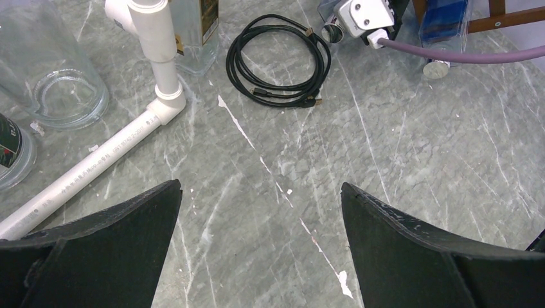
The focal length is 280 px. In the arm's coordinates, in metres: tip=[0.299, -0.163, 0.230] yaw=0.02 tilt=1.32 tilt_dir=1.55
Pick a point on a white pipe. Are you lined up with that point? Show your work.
White pipe: at (150, 12)
Where the gripper would land if lowered vertically: (239, 241)
Offset right in the image ≈ -0.094 m
Offset up in the image ≈ 0.159 m
Image right, in the arm's axes = (cos(yaw), sin(yaw)) = (cos(0.02), sin(0.02)) = (1.000, 0.020)
Image up, in the arm's axes = (-sin(yaw), cos(yaw)) = (-0.020, 1.000)
Move = offset right × image right + offset up × image up = -0.094 × (1.000, 0.020) + 0.159 × (-0.020, 1.000) = (-0.097, 0.157) m
New position = tip + move = (0.299, -0.163) + (-0.097, 0.157) = (0.202, -0.006) m
Length of the move = √((-0.097)² + 0.157²) = 0.185 m
Lined up (within 0.02 m)? 0.185 ≥ 0.02, so no
